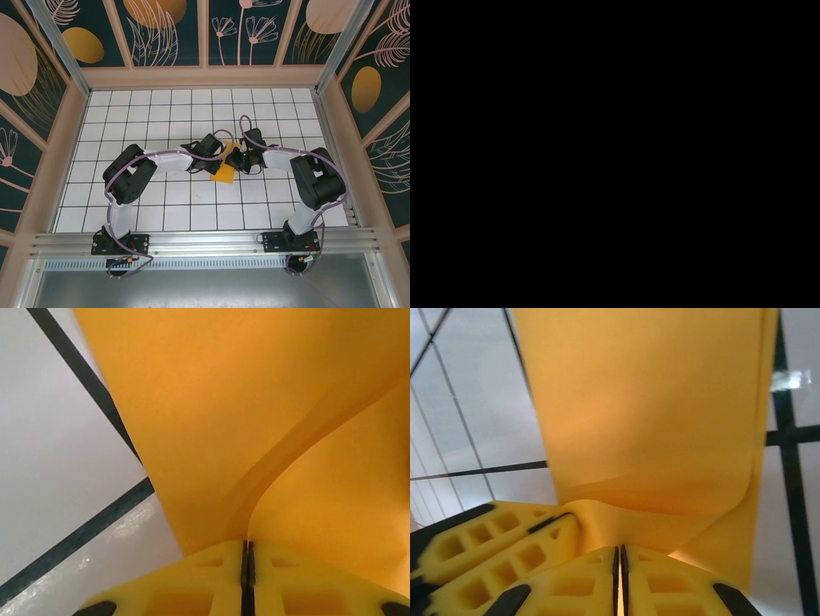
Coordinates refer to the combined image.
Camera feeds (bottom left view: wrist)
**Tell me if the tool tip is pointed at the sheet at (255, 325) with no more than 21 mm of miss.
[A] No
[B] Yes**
A

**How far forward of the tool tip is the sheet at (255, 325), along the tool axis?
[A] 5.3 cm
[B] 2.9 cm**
B

